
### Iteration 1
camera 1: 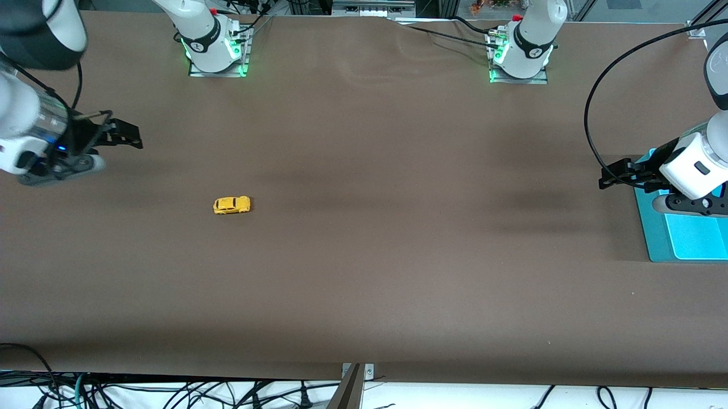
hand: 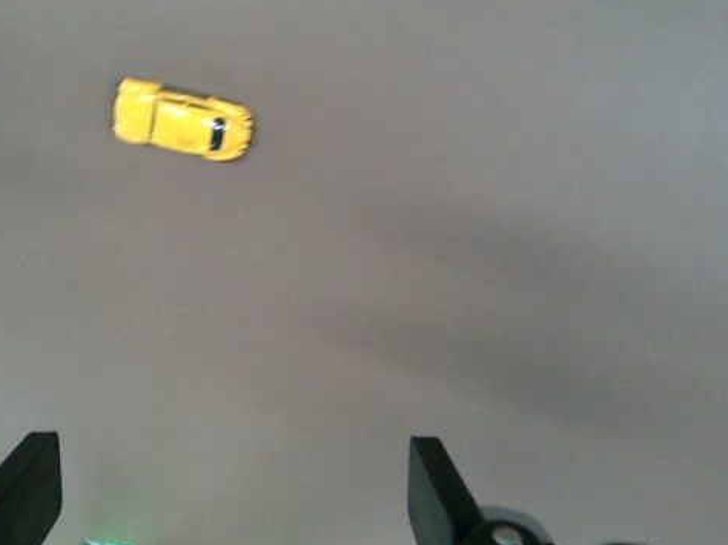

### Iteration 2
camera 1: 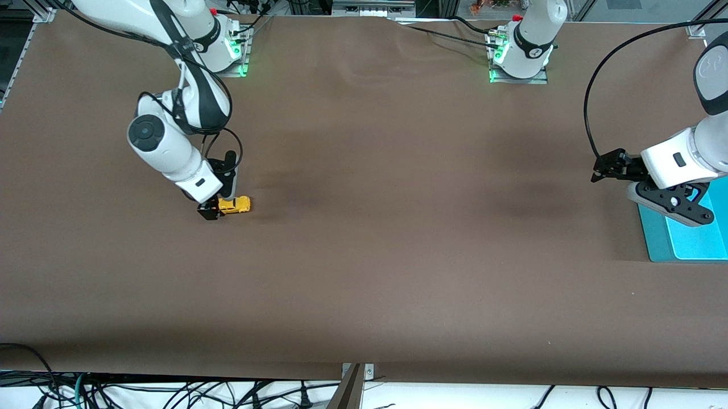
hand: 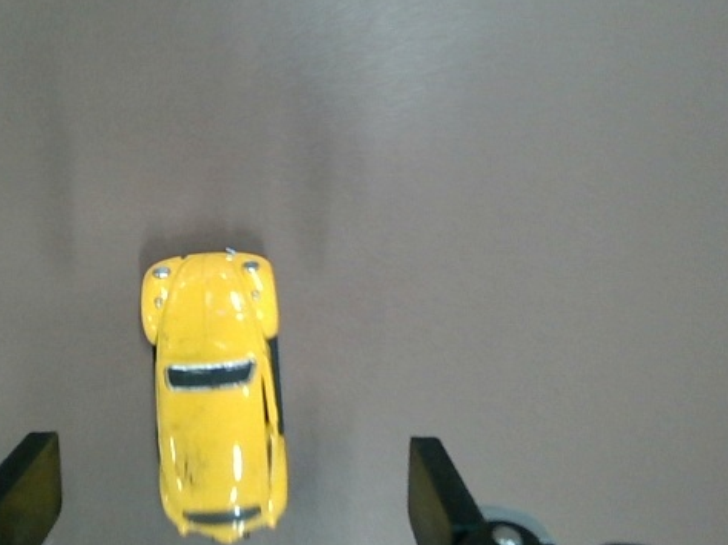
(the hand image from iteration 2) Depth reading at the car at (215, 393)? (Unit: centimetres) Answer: ~19.2 cm.
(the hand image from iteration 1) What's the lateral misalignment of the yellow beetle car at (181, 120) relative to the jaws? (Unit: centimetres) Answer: 5.7 cm left.
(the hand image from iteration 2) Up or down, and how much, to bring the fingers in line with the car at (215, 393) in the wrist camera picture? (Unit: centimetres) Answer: 0.4 cm up.
